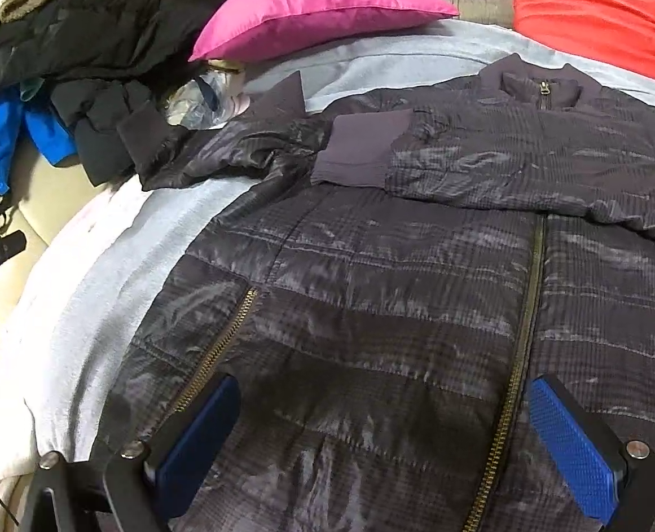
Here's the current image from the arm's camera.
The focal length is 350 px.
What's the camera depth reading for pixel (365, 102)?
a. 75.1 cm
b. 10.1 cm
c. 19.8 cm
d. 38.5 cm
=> d.
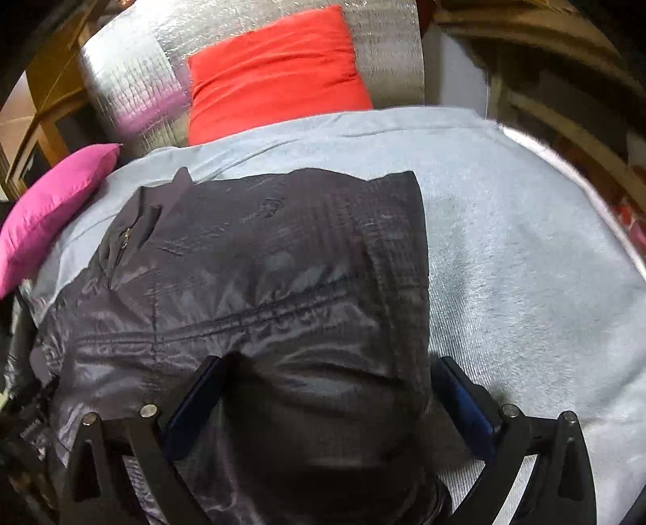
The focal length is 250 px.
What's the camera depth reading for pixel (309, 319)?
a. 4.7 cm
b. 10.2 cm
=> b.
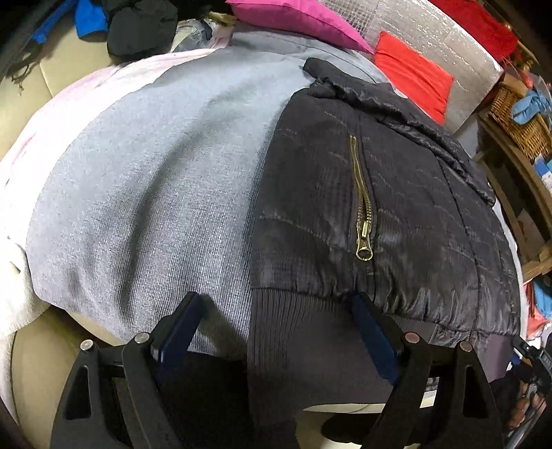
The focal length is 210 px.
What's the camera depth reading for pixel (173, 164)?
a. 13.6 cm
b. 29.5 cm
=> a.
